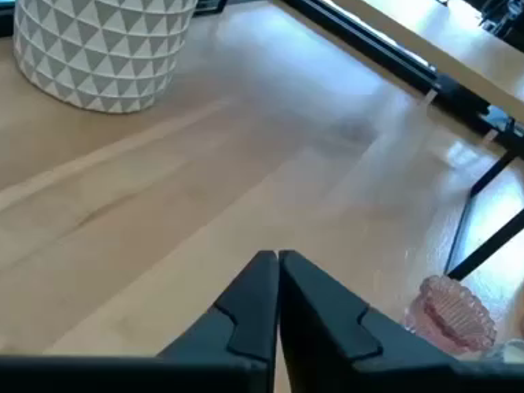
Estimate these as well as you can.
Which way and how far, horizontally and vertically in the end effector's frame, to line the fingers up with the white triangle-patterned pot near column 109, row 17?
left: 0.09 metres, then up: 0.06 metres
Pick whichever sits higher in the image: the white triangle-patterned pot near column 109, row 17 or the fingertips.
the white triangle-patterned pot near column 109, row 17
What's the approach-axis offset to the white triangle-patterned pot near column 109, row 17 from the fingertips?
0.22 metres
